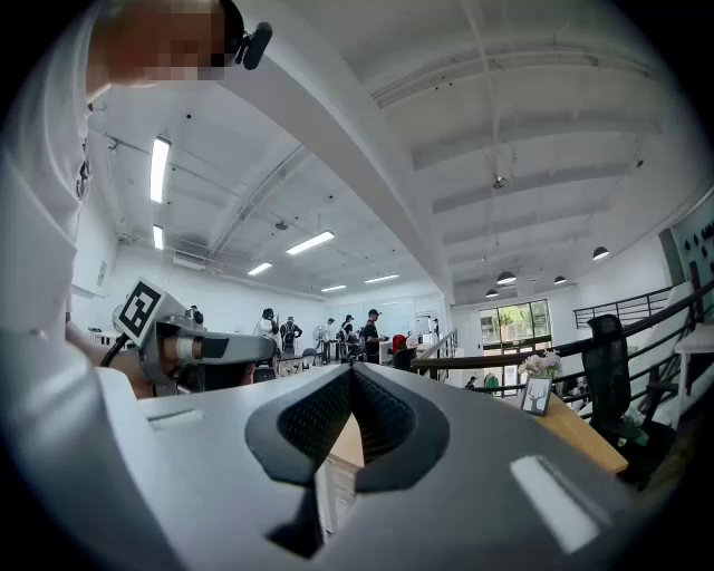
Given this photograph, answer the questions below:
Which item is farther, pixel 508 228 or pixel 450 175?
pixel 508 228

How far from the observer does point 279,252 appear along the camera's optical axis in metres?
5.097

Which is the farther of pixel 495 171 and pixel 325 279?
pixel 325 279

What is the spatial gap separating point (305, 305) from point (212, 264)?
3.845 metres

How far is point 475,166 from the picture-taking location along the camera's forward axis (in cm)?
226.6

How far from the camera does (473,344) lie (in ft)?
21.834

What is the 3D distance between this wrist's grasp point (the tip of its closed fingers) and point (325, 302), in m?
7.528

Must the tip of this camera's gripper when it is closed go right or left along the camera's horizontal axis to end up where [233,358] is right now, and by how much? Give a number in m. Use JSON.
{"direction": "left", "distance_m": 0.109}

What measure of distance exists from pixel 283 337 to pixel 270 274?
270.5cm

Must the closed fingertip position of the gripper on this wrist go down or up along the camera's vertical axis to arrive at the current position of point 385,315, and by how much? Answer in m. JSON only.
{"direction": "down", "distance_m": 1.190}

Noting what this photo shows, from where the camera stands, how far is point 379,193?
1084 mm

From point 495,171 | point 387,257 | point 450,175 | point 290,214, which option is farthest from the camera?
point 387,257

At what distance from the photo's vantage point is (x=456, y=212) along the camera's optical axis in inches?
136.73

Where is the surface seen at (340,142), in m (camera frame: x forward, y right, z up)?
(0.717, -0.077, 0.722)

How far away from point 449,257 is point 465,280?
286.0 centimetres

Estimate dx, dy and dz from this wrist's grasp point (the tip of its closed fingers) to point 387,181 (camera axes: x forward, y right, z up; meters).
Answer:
(0.944, 0.228, 0.753)

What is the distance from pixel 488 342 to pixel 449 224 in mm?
6153

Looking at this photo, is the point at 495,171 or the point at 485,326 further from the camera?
the point at 485,326

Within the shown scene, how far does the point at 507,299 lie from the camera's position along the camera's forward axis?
594.6 cm

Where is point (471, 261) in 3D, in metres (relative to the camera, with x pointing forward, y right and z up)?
(5.481, 4.267, 0.772)

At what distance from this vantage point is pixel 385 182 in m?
0.992

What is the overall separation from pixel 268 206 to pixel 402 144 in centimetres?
276.7

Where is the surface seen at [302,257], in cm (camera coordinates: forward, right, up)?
(553.9, -179.6, 86.2)

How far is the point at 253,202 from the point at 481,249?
6.392 m

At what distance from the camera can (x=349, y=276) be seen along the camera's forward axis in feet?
23.551

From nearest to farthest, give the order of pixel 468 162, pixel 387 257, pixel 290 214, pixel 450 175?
pixel 468 162 < pixel 450 175 < pixel 290 214 < pixel 387 257

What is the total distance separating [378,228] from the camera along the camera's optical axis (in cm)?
419.1
